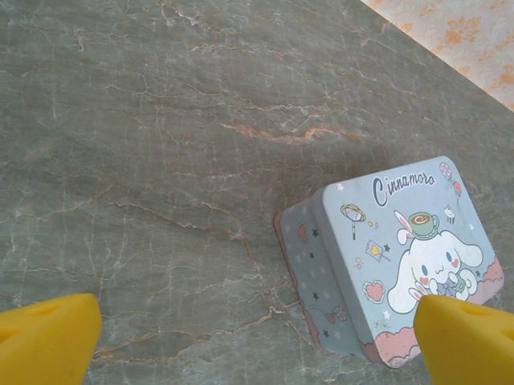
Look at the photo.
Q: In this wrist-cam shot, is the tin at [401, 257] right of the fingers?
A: yes
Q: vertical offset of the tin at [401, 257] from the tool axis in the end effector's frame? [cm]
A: down by 7.3
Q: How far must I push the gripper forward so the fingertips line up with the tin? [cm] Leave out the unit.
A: 12.3
